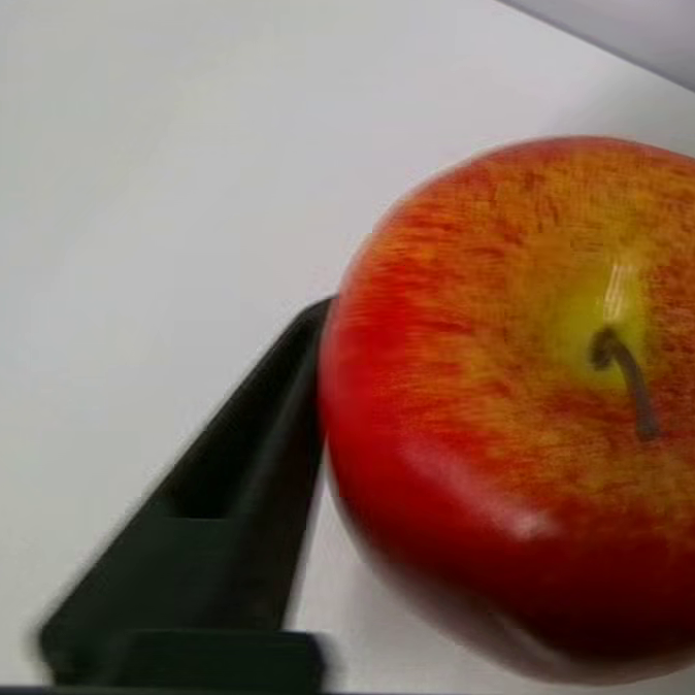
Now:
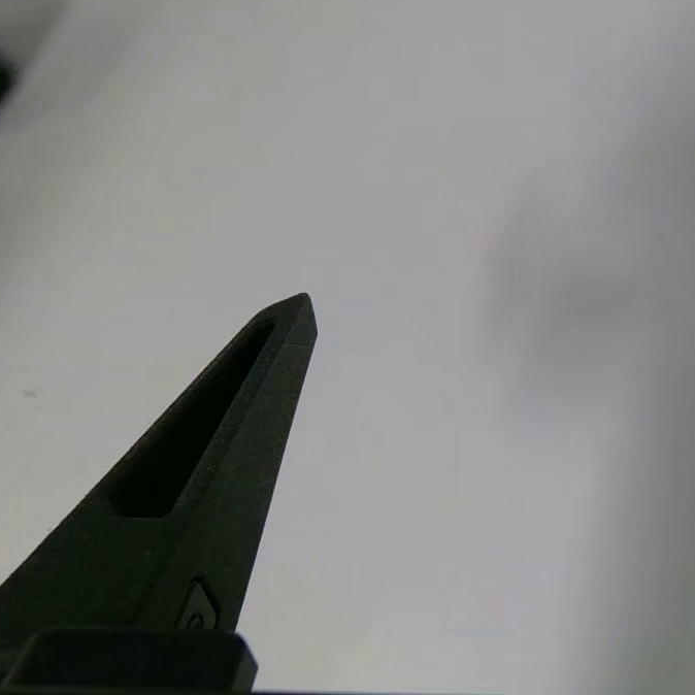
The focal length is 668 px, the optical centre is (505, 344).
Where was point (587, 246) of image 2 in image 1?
out of view
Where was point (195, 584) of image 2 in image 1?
on the gripper
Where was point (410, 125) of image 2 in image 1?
out of view
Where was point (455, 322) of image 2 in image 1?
out of view
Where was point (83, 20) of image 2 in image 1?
out of view
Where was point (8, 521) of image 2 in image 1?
out of view
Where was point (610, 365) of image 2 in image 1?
out of view
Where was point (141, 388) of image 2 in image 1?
out of view
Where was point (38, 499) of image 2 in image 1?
out of view
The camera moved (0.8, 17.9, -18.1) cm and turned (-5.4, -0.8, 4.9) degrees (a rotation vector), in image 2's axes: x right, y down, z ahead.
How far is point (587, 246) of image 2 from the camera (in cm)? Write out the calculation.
Match in image 1: out of view, so can't triangulate
Depth ≈ 29.8 cm
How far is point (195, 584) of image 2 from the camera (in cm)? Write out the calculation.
Match in image 1: it moves with the camera, so can't triangulate
Depth ≈ 8.0 cm
